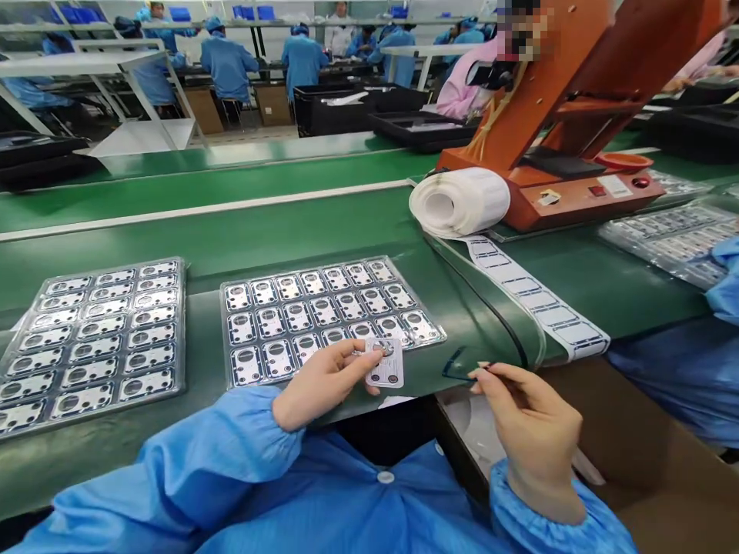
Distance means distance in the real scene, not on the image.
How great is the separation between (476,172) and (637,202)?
461mm

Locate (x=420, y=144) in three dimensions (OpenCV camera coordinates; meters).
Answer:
(0.188, -0.690, 1.013)

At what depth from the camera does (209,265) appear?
499mm

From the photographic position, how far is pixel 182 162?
1.239 metres

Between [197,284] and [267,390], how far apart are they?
1.128ft

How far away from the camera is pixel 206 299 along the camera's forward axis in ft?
1.322

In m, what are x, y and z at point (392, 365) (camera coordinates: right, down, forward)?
(0.022, 0.125, 0.268)

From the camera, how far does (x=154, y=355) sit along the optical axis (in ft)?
0.989

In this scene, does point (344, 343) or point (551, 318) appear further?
point (551, 318)

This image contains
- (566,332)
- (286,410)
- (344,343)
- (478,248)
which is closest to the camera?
(286,410)

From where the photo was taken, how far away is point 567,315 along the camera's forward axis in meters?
0.468

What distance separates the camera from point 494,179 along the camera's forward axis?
1.655ft

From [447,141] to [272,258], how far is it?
982 mm

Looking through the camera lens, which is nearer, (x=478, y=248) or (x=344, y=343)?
(x=344, y=343)

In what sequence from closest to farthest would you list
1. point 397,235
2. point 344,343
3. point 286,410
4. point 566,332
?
point 286,410
point 344,343
point 566,332
point 397,235

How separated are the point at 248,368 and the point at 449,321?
1.048 ft

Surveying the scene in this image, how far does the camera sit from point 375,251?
53.2 centimetres

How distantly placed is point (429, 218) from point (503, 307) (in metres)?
0.284

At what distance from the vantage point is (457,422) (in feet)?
1.622

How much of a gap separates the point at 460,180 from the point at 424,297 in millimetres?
296

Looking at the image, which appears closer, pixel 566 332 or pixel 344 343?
pixel 344 343

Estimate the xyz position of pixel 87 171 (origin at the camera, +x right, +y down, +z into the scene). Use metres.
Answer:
(-0.904, -0.450, 0.654)

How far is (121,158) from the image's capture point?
4.766 ft
